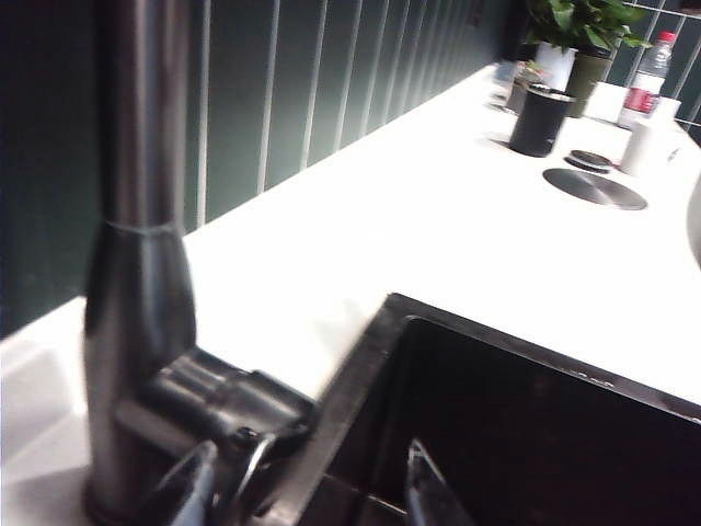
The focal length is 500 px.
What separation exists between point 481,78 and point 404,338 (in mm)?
1261

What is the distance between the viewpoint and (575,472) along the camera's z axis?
0.393m

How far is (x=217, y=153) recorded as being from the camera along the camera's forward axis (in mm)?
330

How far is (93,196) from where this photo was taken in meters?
0.247

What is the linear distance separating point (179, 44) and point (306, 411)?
0.403ft

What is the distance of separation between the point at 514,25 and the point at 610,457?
5.505ft

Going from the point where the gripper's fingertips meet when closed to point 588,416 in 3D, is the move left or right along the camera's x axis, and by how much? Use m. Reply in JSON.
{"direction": "right", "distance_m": 0.179}

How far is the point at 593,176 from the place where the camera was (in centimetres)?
84.7

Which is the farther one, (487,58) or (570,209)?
(487,58)

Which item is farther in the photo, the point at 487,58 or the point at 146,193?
the point at 487,58

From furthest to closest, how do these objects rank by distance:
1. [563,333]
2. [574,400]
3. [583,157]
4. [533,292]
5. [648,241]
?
[583,157], [648,241], [533,292], [563,333], [574,400]

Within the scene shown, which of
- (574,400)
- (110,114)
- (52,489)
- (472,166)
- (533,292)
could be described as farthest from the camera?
(472,166)

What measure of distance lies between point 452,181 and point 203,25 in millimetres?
475

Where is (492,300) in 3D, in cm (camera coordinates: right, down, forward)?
(11.7, 3.2, 44.1)

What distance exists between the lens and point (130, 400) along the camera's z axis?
17.7 centimetres

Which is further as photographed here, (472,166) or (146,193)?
(472,166)

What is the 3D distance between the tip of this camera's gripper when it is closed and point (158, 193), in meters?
0.098

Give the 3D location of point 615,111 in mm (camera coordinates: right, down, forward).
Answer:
(763, -458, 1495)

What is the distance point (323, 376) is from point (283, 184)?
188 mm

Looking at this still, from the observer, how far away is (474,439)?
413 mm

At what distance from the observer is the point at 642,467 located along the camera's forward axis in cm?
37.2

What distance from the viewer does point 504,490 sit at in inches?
16.60

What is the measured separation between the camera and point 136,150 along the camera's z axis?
14.3 cm

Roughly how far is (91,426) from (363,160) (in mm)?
433

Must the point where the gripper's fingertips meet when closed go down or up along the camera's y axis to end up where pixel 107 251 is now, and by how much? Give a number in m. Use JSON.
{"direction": "up", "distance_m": 0.042}

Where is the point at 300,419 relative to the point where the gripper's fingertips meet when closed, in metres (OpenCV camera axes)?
(-0.011, 0.015, 0.075)

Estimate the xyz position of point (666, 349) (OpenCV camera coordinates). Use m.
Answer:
(0.264, 0.073, 0.430)
